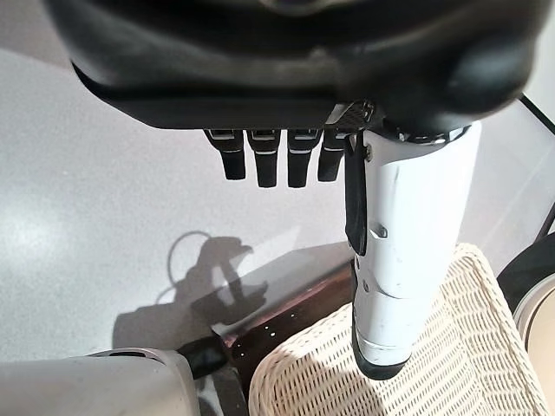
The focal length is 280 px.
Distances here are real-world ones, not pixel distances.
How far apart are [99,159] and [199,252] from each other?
26.9 centimetres

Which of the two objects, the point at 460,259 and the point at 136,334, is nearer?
the point at 460,259

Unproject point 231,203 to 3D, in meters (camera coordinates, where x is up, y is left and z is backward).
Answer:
(0.001, 0.118, -0.609)

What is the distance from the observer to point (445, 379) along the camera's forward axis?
320 mm

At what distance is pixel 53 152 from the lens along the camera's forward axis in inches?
20.94

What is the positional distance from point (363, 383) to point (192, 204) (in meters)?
0.444

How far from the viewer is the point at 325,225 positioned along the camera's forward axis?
0.664 meters

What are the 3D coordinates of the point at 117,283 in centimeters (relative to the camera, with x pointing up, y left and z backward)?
(-14.2, 29.7, -49.7)

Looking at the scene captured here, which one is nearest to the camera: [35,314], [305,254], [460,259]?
[460,259]

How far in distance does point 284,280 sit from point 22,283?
0.450 meters

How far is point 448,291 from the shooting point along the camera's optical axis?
0.348 metres

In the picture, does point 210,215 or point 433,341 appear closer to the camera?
point 433,341

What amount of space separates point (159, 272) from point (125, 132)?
0.987ft

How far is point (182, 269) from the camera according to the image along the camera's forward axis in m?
0.539

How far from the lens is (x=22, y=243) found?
0.473 meters

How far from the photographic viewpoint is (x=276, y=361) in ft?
0.672

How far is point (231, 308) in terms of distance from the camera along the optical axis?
546 millimetres

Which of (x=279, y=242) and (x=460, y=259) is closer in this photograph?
(x=460, y=259)

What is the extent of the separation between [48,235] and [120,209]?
118 mm

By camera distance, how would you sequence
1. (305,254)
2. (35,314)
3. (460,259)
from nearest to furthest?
(460,259)
(35,314)
(305,254)

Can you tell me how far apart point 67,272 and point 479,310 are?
61.7cm

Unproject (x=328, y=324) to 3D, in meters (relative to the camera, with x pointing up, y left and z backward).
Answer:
(-0.098, -0.034, -0.227)

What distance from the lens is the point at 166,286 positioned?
1.713ft
